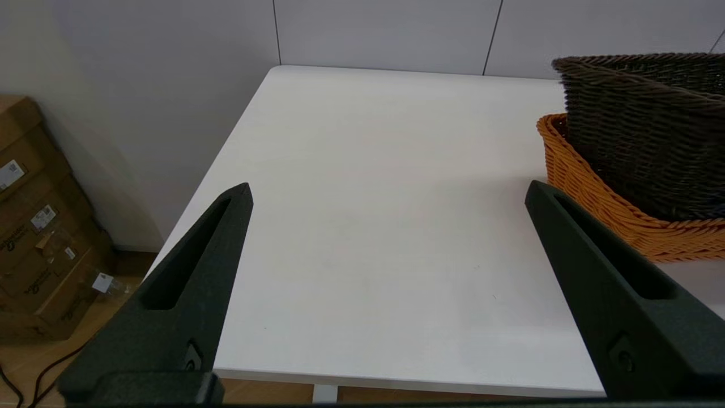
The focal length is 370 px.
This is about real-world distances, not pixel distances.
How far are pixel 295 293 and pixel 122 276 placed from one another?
3.609 ft

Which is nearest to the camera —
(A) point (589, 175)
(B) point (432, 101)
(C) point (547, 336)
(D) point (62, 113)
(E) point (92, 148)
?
(C) point (547, 336)

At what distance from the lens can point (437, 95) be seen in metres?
0.632

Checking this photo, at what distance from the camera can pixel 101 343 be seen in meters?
0.062

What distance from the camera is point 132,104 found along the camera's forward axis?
78.0 centimetres

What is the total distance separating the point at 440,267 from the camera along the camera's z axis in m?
0.355

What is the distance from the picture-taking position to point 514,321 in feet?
1.034

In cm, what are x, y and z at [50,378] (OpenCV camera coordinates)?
(-81.7, 43.6, 93.3)

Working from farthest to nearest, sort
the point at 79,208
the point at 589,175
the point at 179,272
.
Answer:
the point at 79,208 > the point at 589,175 > the point at 179,272

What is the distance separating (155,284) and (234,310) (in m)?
0.256

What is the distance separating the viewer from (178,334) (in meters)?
0.066

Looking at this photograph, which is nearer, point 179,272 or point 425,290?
point 179,272

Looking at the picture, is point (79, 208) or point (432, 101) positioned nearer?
point (432, 101)

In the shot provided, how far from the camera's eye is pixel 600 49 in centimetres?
66.5

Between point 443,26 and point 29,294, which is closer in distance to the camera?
point 443,26

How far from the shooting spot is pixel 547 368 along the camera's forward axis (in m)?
0.286

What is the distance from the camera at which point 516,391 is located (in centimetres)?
27.6

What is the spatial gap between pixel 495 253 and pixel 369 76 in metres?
0.442

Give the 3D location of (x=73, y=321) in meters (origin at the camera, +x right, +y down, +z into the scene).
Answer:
(-0.836, 0.321, 1.030)

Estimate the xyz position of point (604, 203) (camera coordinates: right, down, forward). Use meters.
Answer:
(0.211, -0.004, 0.324)

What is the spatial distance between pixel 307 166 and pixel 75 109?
0.716 meters

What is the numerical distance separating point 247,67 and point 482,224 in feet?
1.830

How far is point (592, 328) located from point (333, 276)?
0.270m
